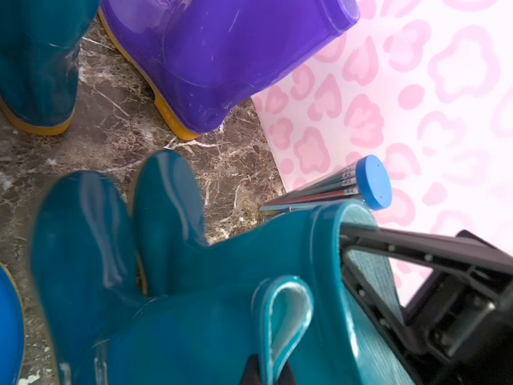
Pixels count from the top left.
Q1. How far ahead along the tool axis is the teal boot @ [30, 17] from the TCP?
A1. about 12.5 cm

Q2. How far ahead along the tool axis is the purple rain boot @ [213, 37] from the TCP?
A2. about 27.3 cm

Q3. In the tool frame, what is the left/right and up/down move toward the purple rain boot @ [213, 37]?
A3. left by 5.7 cm, up by 11.9 cm

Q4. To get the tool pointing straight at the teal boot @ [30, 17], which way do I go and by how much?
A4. left by 13.7 cm, up by 11.5 cm

